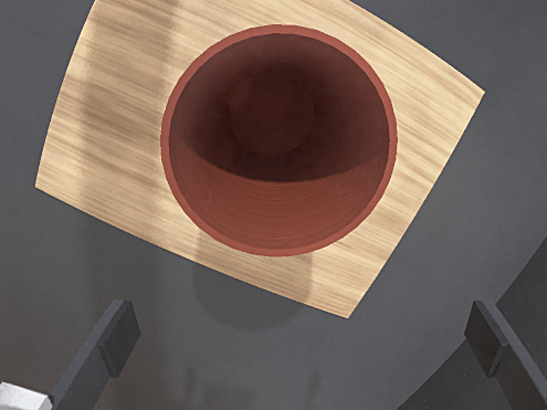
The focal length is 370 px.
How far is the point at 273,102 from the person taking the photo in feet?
0.710

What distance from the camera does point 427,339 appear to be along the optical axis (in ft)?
0.982

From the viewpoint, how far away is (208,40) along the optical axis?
0.205 meters

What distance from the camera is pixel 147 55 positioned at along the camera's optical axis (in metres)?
0.206

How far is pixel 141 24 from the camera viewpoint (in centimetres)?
19.9

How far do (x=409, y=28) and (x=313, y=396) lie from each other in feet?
1.057

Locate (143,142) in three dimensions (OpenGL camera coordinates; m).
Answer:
(-0.085, 0.040, -0.226)

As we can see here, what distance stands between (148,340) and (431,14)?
330 millimetres

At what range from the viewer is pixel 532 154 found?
240 mm

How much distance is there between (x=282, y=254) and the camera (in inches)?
5.40

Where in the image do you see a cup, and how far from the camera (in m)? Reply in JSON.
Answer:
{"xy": [279, 140], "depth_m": 0.225}

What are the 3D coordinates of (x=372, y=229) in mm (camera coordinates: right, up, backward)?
(70, -17, -253)

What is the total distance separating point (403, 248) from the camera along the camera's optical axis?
263 millimetres
